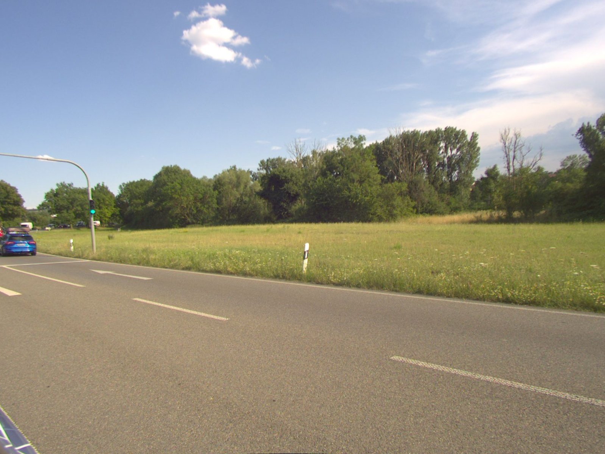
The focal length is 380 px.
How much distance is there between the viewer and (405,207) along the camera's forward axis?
57.3 meters

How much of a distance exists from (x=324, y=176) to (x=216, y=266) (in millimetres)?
53147

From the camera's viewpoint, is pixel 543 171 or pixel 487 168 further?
pixel 487 168

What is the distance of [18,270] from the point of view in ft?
49.0

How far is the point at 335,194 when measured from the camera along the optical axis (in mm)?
57078

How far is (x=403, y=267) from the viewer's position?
10492mm

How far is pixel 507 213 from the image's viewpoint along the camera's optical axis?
39.4 metres

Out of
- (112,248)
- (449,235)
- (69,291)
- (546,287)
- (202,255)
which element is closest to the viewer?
(546,287)

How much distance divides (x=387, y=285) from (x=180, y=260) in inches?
365

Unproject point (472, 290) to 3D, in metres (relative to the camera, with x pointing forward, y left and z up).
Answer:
(8.09, -3.60, -1.30)

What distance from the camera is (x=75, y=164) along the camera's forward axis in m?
21.7

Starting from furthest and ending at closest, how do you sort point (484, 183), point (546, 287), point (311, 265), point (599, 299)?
1. point (484, 183)
2. point (311, 265)
3. point (546, 287)
4. point (599, 299)

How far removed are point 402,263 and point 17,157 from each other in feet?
68.3

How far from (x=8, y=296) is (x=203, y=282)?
446cm

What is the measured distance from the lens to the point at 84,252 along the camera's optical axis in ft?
71.3

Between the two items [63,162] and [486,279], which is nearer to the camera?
[486,279]

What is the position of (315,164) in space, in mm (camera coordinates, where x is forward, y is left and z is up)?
(69566, -2450, 11193)

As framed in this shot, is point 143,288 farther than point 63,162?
No

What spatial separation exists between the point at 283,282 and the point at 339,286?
171 centimetres

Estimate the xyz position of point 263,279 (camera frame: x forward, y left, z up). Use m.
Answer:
(10.84, 1.12, -1.46)

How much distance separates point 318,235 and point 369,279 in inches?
477

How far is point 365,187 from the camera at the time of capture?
5555 cm

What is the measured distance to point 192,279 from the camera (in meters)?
11.1
